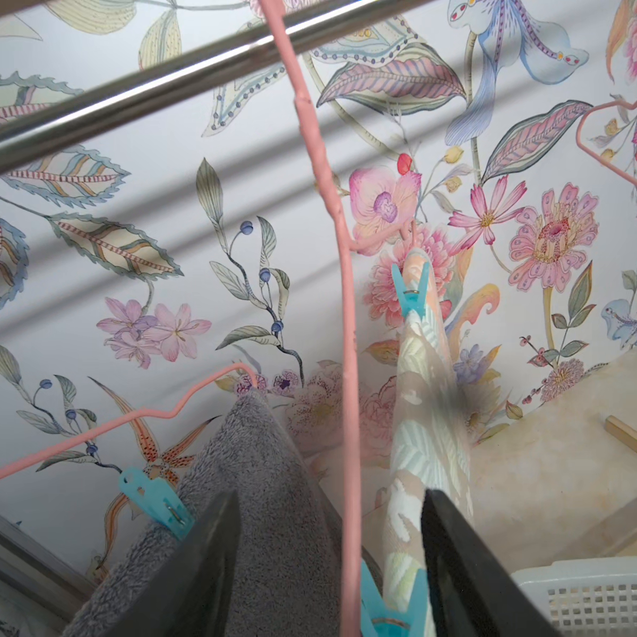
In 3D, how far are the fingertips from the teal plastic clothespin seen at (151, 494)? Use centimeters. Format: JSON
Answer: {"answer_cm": 14.9}
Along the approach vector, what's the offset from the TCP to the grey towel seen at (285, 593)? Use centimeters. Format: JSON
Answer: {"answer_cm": 9.6}
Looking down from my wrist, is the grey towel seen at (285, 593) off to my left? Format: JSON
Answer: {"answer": true}
